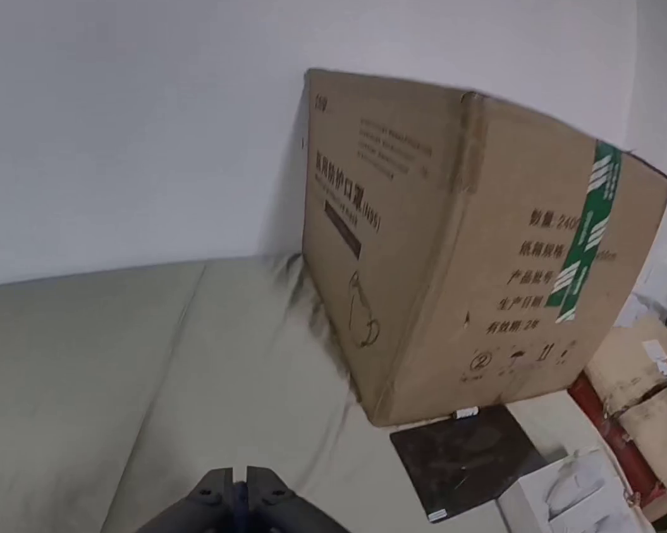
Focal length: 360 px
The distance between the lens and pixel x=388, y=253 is 0.517 metres.
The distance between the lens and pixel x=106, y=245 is 0.842 metres.
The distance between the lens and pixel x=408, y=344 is 0.475 metres.
